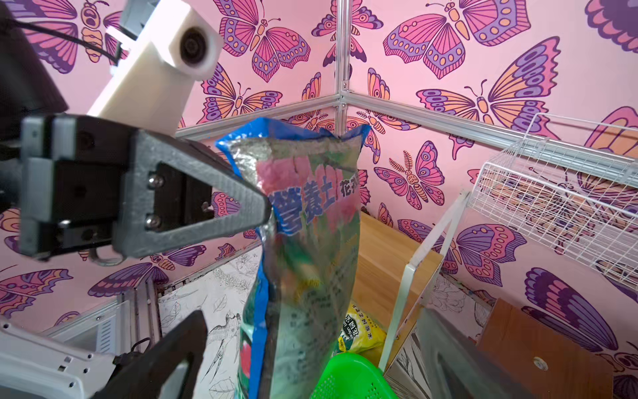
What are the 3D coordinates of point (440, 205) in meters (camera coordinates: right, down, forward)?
(0.358, 0.027, 0.632)

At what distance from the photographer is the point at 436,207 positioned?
64.4 centimetres

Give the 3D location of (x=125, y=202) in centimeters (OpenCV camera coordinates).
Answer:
(-9.6, 0.4, 11.4)

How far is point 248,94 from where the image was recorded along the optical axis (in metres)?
0.612

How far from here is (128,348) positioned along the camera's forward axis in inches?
21.08

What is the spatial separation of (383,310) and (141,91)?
1.309 ft

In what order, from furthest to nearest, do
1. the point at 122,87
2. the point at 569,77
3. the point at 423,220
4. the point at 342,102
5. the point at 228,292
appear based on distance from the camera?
the point at 342,102 → the point at 423,220 → the point at 228,292 → the point at 569,77 → the point at 122,87

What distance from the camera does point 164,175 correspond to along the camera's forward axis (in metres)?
0.117

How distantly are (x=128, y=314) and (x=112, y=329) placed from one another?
4.0 cm

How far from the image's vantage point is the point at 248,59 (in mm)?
578

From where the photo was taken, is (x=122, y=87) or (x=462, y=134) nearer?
(x=122, y=87)

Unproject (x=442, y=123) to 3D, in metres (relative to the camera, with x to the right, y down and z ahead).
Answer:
(0.298, -0.155, 0.517)

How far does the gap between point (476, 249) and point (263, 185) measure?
669 millimetres

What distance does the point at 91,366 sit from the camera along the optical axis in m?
0.348

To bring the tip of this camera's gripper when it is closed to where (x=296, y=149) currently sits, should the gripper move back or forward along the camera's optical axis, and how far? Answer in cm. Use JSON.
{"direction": "forward", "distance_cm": 2.8}

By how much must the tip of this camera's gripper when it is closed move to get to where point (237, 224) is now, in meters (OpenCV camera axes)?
(-0.039, -0.037, 0.019)

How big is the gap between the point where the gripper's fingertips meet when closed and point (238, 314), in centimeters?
59.0

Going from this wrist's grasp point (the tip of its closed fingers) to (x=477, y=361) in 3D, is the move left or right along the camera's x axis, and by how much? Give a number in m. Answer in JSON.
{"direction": "right", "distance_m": 0.049}

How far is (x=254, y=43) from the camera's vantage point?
570 millimetres

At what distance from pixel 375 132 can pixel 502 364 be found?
1.906ft

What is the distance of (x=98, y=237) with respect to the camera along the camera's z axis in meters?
0.114

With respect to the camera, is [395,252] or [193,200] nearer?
[193,200]

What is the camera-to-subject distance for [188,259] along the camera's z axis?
2.392 feet

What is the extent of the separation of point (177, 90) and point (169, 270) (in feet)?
2.396

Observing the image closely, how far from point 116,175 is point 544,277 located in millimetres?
729

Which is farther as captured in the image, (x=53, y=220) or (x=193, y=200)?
(x=193, y=200)

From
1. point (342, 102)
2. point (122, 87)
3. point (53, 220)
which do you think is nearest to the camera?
point (53, 220)
